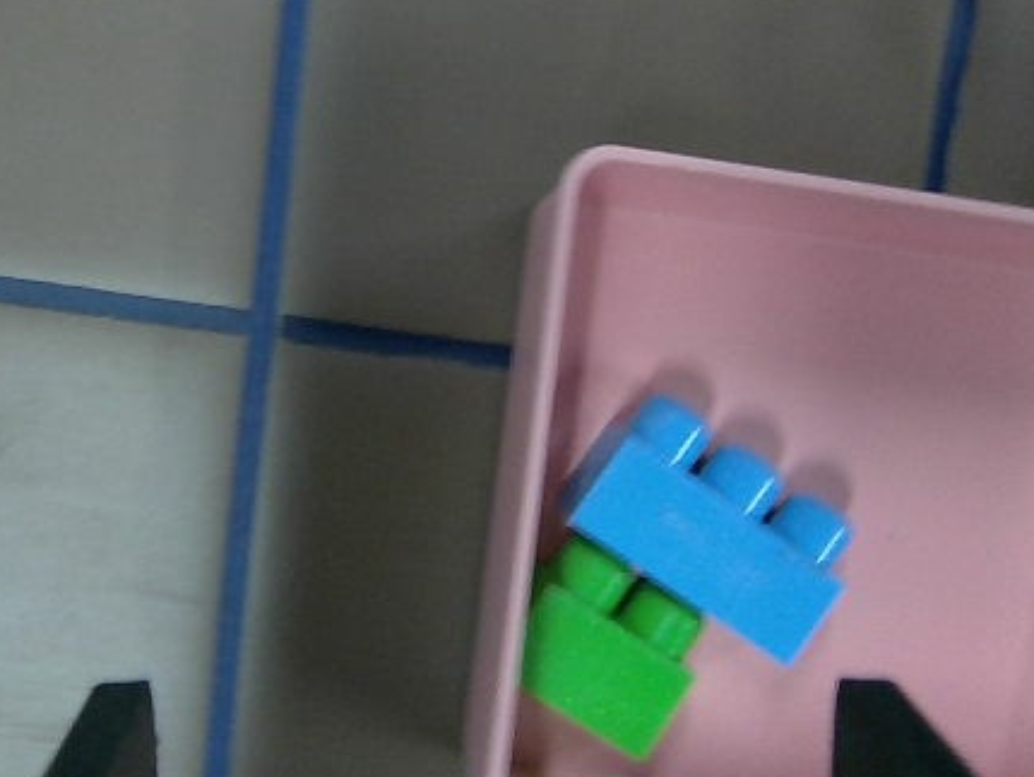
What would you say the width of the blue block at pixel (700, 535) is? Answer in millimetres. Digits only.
56
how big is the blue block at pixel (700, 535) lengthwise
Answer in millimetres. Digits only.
96
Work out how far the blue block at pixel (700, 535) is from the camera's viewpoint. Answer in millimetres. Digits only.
389
